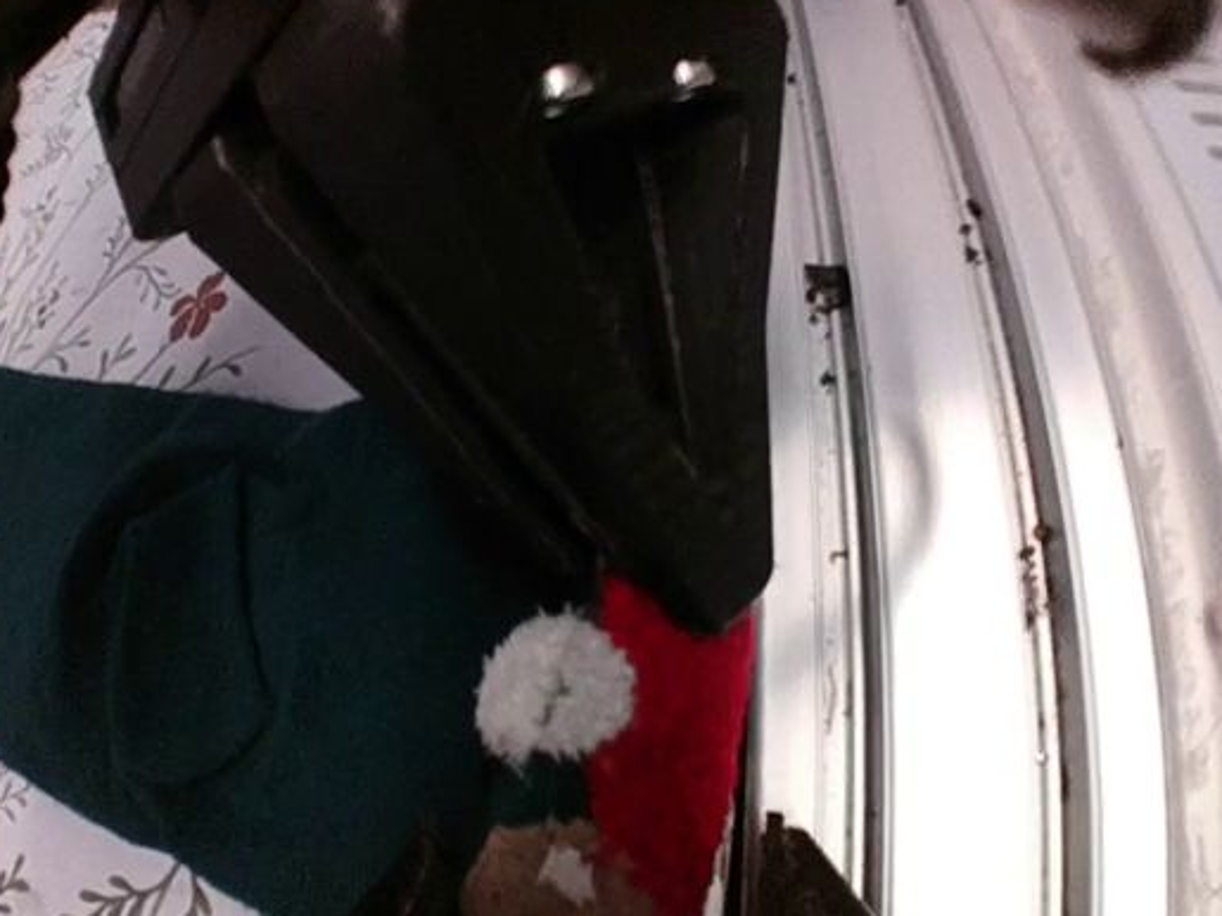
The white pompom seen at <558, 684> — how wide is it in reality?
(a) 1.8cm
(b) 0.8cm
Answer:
(a) 1.8cm
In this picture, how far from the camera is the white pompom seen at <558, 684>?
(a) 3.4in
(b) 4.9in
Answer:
(a) 3.4in
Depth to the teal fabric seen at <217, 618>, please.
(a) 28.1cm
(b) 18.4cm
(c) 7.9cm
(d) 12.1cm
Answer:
(d) 12.1cm
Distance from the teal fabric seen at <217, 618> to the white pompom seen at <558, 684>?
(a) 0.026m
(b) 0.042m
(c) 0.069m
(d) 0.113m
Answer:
(c) 0.069m
